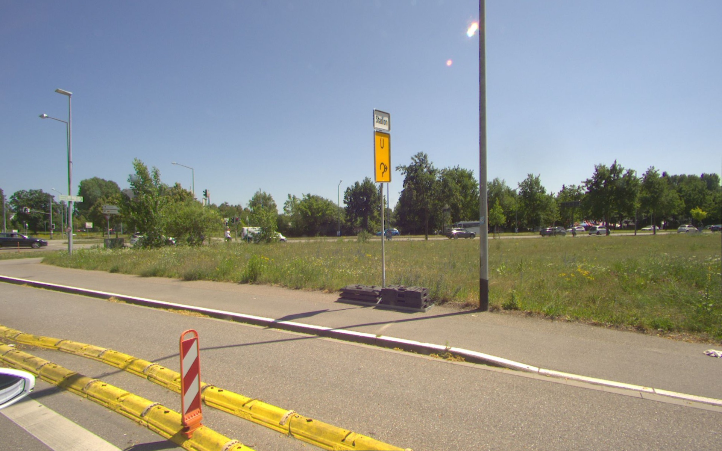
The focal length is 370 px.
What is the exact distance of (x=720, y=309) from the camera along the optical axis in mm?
5784

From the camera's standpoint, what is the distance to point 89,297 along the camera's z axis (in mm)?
8928

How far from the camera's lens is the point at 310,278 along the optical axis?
9160mm

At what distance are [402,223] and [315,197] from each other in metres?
21.0

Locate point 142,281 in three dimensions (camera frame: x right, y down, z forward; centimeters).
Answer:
(-636, 137, 1071)

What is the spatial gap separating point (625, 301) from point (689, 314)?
86 cm

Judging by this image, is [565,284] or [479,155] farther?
[565,284]

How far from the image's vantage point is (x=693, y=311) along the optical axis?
5.73m

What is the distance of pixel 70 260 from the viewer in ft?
50.7

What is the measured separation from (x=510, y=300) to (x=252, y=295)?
5353mm

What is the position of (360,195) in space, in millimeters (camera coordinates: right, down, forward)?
(-110, -6506, 68691)

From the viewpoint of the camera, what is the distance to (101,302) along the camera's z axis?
27.3 ft

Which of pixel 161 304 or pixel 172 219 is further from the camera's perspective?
pixel 172 219

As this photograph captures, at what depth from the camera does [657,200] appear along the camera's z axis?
5568cm

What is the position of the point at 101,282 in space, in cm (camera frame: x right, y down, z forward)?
(-742, 138, 1053)

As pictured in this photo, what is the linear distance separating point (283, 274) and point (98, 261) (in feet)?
31.8

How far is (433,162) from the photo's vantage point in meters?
46.5

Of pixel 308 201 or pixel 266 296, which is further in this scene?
pixel 308 201

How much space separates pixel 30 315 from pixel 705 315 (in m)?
11.4

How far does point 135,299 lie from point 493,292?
7.72m

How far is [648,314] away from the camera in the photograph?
549 cm

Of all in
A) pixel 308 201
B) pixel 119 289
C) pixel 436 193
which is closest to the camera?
pixel 119 289

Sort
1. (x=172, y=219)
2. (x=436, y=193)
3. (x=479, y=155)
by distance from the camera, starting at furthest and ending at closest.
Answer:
(x=436, y=193) → (x=172, y=219) → (x=479, y=155)
